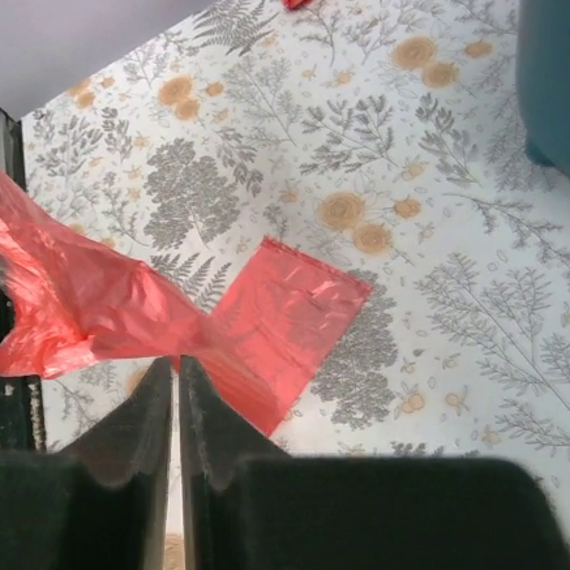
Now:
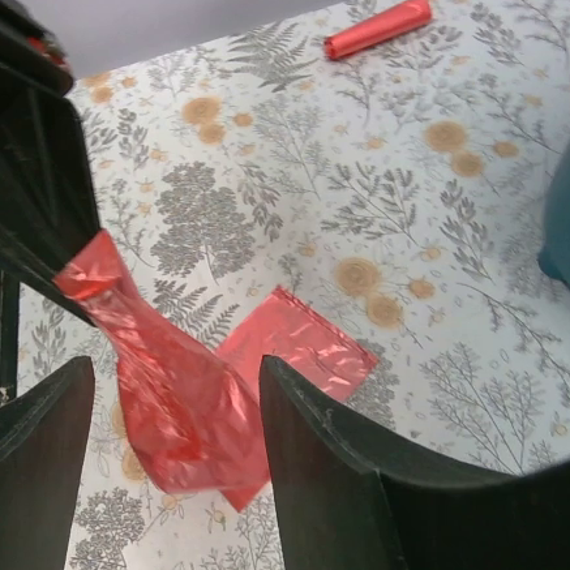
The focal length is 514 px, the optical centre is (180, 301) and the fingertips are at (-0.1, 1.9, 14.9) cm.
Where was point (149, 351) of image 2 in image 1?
[24, 251]
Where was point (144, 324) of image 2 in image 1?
[14, 225]
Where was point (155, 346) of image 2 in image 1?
[30, 245]
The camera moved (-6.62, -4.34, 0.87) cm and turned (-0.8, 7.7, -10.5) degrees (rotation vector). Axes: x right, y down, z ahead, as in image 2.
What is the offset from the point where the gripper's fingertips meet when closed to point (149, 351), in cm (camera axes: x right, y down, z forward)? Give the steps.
Same point in image 1: (24, 251)
Lens distortion: small
Corrected for the turn = (24, 251) rotated by (0.8, -7.7, 10.5) degrees = (-42, 205)
Disparity in x = -42 - 149 = -191 px
Pixels from centre = -42 - 180 = -222 px
Depth = (focal length * move right - pixels from centre * move ahead) / disparity = (514 * (-6.62) - (-222) * 0.87) / (-191) = (-3402.68 - (-193.14)) / (-191) = -3209.54 / (-191) = 16.8 cm
Right of the camera = (x - centre x) * depth / focal length = (149 - 180) * 16.8 / 514 = -1.0 cm
Down from the camera = (y - centre y) * depth / focal length = (351 - 301) * 16.8 / 514 = 1.6 cm
Offset = (right, down, depth) - fingertips = (-1.0, 1.6, 16.8) - (-0.1, 1.9, 14.9) = (-0.9, -0.3, 1.9) cm
Between the fingers? maybe
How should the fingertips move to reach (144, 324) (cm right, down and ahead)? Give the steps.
Same point in image 1: (14, 225)
Lens distortion: small
Corrected for the turn = (14, 225) rotated by (0.8, -7.7, 10.5) degrees = (-48, 176)
Disparity in x = -48 - 144 = -192 px
Pixels from centre = -48 - 180 = -228 px
Depth = (focal length * move right - pixels from centre * move ahead) / disparity = (514 * (-6.62) - (-228) * 0.87) / (-192) = (-3402.68 - (-198.36)) / (-192) = -3204.32 / (-192) = 16.7 cm
Right of the camera = (x - centre x) * depth / focal length = (144 - 180) * 16.7 / 514 = -1.2 cm
Down from the camera = (y - centre y) * depth / focal length = (324 - 301) * 16.7 / 514 = 0.7 cm
Offset = (right, down, depth) - fingertips = (-1.2, 0.7, 16.7) - (-0.1, 1.9, 14.9) = (-1.1, -1.2, 1.8) cm
Between the fingers? no
